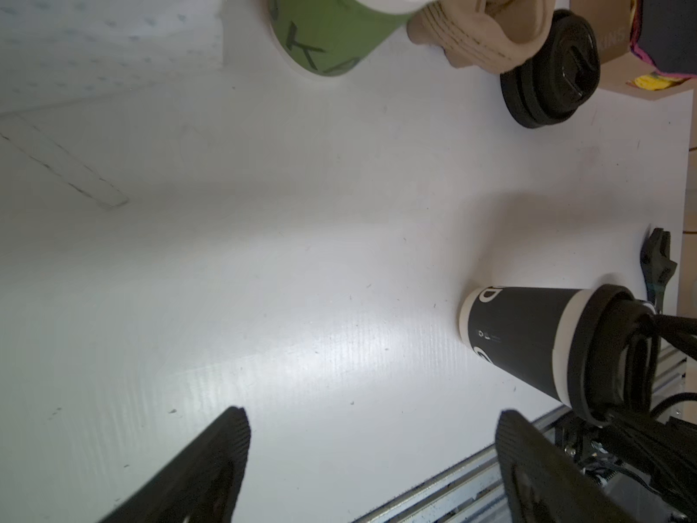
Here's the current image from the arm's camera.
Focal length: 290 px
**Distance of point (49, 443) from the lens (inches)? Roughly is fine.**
About 7 in

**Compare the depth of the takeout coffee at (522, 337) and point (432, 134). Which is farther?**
Point (432, 134)

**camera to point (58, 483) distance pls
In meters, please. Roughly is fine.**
About 0.18 m

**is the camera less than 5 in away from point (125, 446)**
No

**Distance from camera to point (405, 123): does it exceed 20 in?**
No

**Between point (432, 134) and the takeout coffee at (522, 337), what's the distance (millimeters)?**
About 171 mm

